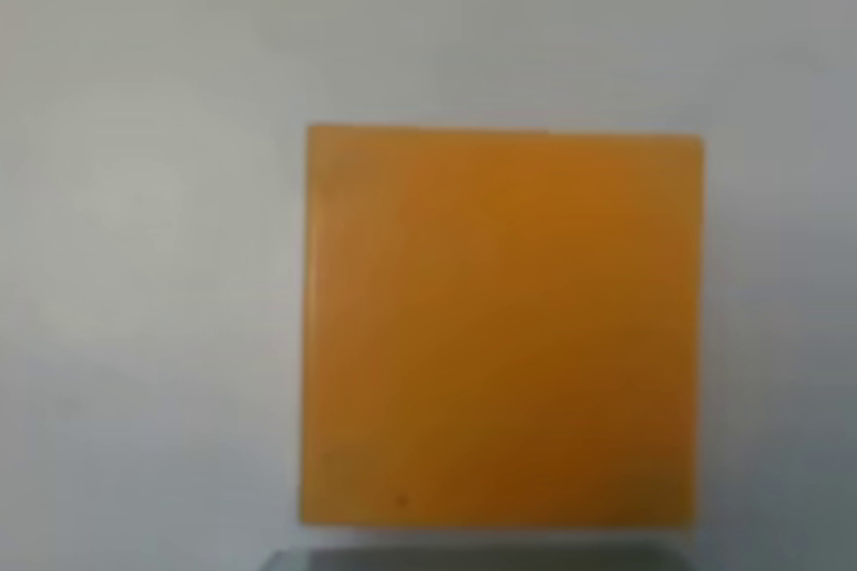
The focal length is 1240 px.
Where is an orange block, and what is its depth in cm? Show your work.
Location: (502, 280)
Opposite edges: (497, 524), (506, 132)
Span in the image = √((506 − 497)² + (524 − 132)²) = 392 px
Physical span ≈ 4.0 cm
Depth = focal length × physical span ÷ span in the image = 1240 × 4.0 ÷ 392 = 12.7 cm
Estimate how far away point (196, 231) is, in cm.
17.4
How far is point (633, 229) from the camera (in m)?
0.128
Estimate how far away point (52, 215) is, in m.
0.173
